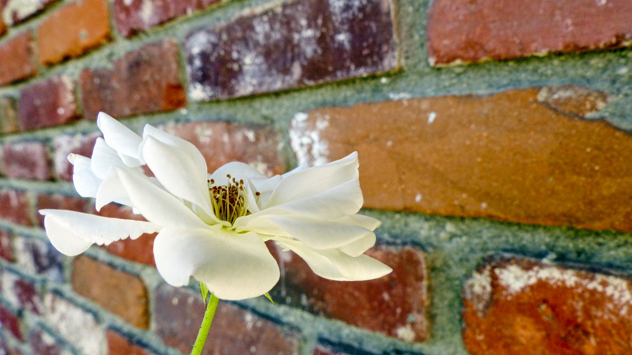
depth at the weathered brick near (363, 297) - 30 centimeters.
